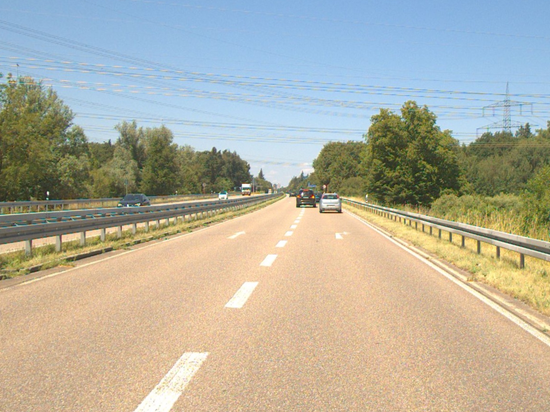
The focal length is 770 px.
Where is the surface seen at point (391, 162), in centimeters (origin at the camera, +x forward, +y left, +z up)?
(7803, -1193, 427)

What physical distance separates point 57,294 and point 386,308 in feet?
16.7

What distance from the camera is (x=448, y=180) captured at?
255 ft

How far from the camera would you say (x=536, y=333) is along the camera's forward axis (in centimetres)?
830

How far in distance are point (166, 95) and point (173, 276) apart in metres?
51.9

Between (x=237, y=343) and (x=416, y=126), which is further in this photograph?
(x=416, y=126)

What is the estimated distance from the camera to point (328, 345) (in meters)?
7.86

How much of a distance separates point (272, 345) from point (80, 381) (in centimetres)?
212

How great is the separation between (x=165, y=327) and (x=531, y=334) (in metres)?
4.07

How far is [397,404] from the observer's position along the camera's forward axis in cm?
572

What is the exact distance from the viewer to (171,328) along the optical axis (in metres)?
8.83

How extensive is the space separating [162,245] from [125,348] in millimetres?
15178

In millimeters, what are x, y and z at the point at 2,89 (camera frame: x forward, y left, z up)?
(73282, 24935, 10226)

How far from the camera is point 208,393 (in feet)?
19.8

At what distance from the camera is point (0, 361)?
7.25 m

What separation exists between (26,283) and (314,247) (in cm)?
985

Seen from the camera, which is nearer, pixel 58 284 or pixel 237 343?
pixel 237 343

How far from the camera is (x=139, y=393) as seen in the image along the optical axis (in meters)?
6.04

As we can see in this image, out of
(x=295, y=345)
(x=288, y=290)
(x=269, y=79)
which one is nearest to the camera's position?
(x=295, y=345)

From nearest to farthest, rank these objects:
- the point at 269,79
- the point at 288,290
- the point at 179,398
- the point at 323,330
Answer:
1. the point at 179,398
2. the point at 323,330
3. the point at 288,290
4. the point at 269,79

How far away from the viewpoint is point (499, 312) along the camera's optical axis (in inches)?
387

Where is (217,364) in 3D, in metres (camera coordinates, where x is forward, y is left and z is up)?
(7.04, 0.51, -1.36)

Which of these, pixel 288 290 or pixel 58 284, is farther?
pixel 58 284
